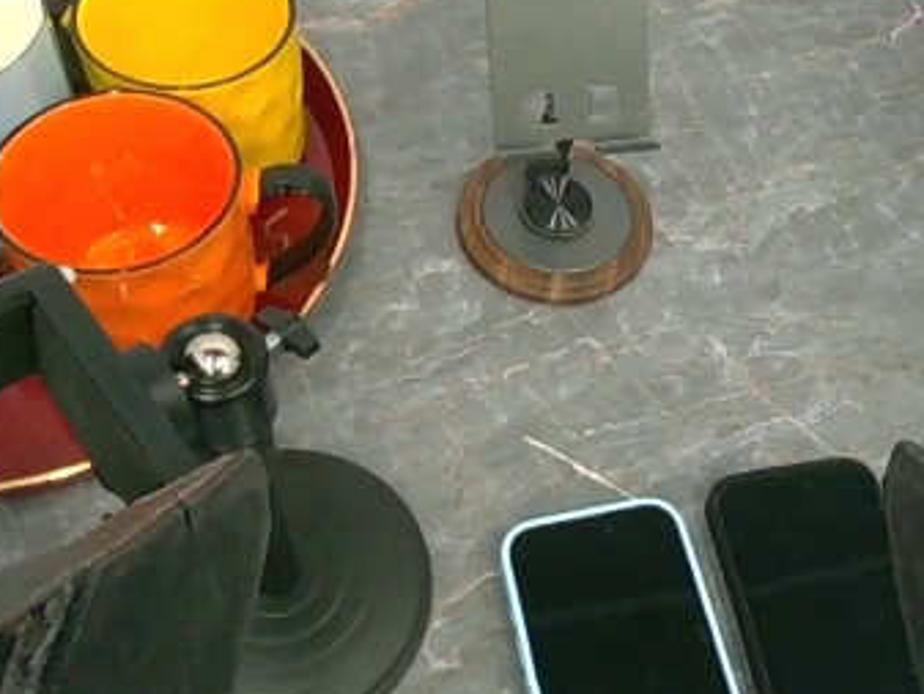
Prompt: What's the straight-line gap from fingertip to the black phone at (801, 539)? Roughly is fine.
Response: 12 in.

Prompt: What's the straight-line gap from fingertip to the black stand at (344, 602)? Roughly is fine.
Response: 11 in.

